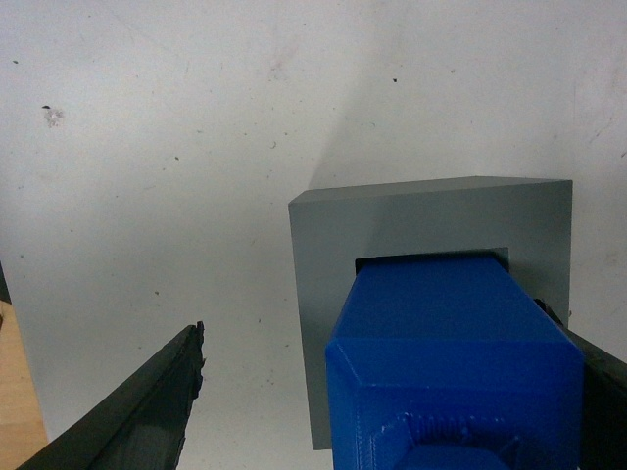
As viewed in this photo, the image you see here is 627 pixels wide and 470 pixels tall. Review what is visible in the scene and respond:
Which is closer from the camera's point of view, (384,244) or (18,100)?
(384,244)

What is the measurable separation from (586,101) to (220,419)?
260 mm

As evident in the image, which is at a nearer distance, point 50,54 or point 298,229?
point 298,229

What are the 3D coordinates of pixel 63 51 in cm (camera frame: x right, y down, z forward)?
(-12.9, -9.7, 19.9)

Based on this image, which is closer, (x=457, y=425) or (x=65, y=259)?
(x=457, y=425)

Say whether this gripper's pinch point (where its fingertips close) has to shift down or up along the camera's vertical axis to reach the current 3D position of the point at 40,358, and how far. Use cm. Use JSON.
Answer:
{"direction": "down", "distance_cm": 4.7}

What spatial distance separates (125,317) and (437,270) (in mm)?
178

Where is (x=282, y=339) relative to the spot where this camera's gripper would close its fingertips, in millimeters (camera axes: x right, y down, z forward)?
(-25, 33, 117)

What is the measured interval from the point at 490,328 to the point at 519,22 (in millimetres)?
181

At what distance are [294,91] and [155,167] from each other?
83mm

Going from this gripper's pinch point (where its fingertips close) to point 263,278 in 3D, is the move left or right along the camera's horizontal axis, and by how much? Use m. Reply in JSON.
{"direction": "left", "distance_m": 0.036}

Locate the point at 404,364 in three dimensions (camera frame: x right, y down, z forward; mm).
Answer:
(16, 23, 70)

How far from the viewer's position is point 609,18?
0.188 m

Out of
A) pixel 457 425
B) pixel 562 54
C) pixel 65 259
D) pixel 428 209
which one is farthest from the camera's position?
pixel 65 259

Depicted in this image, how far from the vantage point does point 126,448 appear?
0.068 m

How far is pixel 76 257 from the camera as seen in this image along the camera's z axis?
21.5 cm

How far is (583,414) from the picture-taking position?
0.256 ft

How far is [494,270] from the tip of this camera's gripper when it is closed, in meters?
0.049

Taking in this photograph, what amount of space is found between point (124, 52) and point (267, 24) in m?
0.075

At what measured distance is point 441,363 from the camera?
0.228 feet

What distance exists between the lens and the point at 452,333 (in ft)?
0.244

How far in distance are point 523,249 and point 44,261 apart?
0.777 feet

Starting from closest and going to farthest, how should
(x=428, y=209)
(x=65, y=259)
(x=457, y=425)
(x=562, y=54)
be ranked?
(x=457, y=425), (x=428, y=209), (x=562, y=54), (x=65, y=259)

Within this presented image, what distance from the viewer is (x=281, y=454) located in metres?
0.228

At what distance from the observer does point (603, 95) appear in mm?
193

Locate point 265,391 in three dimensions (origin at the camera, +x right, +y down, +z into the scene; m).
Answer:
(-0.028, 0.086, 0.222)

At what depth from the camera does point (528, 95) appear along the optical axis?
19.4cm
